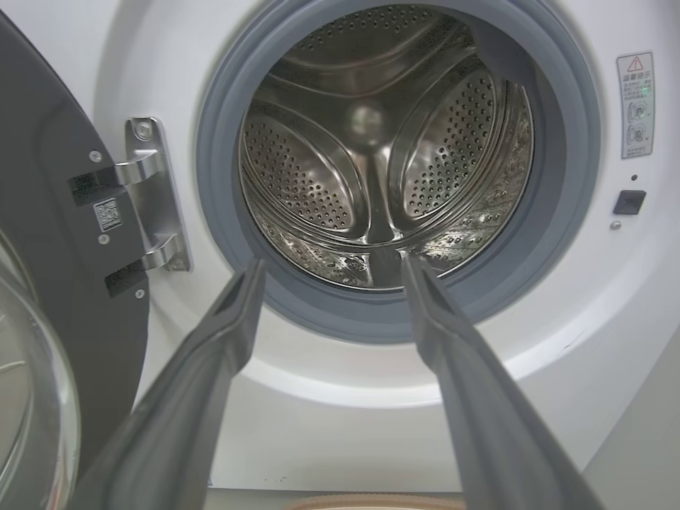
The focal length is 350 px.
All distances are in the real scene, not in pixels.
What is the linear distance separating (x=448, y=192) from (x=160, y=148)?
0.556 metres

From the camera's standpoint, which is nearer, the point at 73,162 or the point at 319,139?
the point at 73,162

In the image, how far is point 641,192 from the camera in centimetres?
29.9

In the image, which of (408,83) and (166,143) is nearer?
(166,143)

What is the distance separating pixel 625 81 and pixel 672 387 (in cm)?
76.5

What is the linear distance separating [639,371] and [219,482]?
22.48 inches

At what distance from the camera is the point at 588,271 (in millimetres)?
343

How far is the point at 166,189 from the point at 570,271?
1.274ft

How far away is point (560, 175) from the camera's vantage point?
30.0 cm

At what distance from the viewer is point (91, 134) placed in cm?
22.4

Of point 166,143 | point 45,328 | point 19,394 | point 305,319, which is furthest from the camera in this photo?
point 305,319

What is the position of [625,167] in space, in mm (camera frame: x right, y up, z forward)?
(243, 74, 289)

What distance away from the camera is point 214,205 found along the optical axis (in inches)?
12.25

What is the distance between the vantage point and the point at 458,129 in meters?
0.645

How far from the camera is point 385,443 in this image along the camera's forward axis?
1.505 feet

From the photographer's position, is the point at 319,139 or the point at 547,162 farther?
the point at 319,139

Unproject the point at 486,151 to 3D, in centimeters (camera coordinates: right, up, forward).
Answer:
(28.1, 19.9, 66.4)

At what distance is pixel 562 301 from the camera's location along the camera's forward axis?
1.189ft

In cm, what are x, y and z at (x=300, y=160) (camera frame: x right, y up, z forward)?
(-7.7, 18.3, 67.6)

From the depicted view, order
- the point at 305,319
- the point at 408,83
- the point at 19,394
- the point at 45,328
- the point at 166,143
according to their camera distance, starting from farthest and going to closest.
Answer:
1. the point at 408,83
2. the point at 305,319
3. the point at 166,143
4. the point at 19,394
5. the point at 45,328

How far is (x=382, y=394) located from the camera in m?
0.425

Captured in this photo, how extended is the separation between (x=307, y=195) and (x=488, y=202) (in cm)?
35.2

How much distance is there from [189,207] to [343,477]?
0.431m
